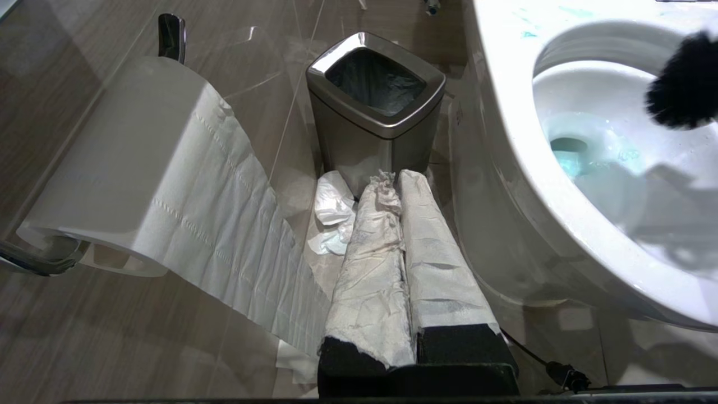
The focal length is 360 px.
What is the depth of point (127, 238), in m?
0.163
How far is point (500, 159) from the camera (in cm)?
44.4
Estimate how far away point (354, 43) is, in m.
0.716
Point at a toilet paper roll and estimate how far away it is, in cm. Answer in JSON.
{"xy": [158, 192], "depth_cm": 17.7}
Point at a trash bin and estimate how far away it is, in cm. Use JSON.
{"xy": [374, 86], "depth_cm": 76.0}
